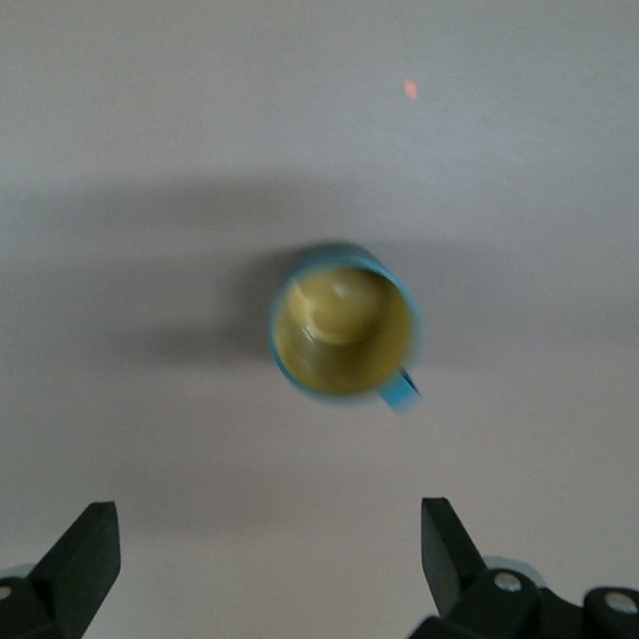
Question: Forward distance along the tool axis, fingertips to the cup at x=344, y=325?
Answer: 8.4 in or so.

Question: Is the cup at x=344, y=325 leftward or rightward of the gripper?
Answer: The answer is right.

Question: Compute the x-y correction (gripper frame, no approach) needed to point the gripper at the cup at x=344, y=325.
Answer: Move the gripper 1.6 in right and 1.3 in up.

